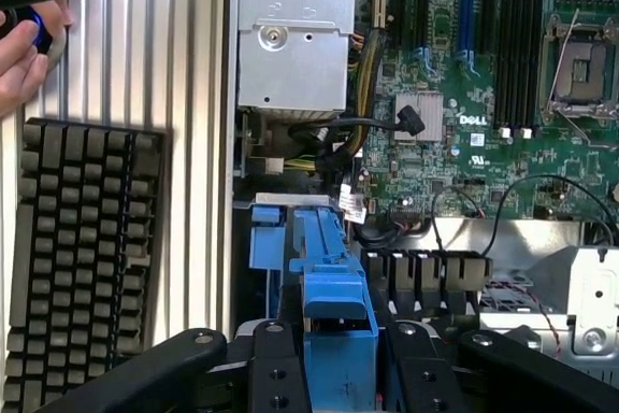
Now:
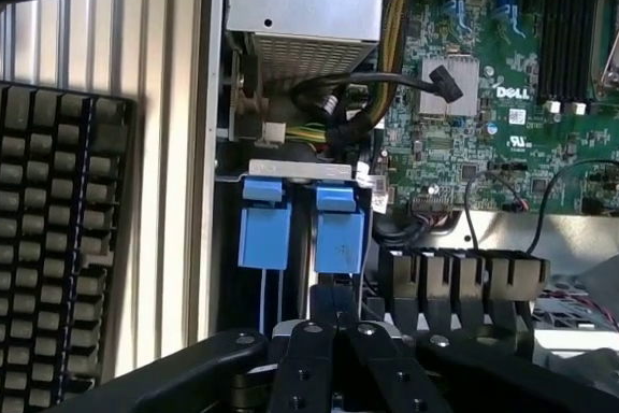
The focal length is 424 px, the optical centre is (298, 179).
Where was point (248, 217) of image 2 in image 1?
[256, 233]
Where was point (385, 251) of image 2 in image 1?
[364, 253]
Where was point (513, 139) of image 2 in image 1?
[474, 158]
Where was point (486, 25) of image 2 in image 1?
[450, 65]
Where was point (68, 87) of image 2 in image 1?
[110, 124]
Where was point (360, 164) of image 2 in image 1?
[343, 185]
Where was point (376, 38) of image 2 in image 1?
[343, 107]
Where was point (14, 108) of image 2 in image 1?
[72, 143]
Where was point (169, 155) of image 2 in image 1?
[192, 176]
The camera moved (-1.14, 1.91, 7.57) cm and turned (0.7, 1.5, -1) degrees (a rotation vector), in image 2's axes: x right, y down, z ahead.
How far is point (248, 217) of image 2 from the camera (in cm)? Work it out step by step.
Same point in image 1: (256, 233)
Lens distortion: small
Corrected for the turn = (256, 233) rotated by (-0.7, -1.5, 1) degrees = (244, 238)
Parallax in y = 238 - 217 = 21 px
Pixels from centre = 238 - 179 = 59 px
Depth = (focal length * move down - pixels from centre * move ahead) / parallax = (424 * 1.91 - 59 * 7.57) / 21 = (809.84 - 446.63) / 21 = 363.21 / 21 = 17.3 cm
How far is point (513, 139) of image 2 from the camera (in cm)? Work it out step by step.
Same point in image 1: (474, 158)
Lens distortion: small
Corrected for the turn = (474, 158) rotated by (-0.7, -1.5, 1) degrees = (461, 166)
Parallax in x = 461 - 513 = -52 px
Pixels from centre = 461 - 298 = 163 px
Depth = (focal length * move right - pixels from centre * move ahead) / parallax = (424 * (-1.14) - 163 * 7.57) / (-52) = (-483.36 - 1233.91) / (-52) = -1717.27 / (-52) = 33.0 cm
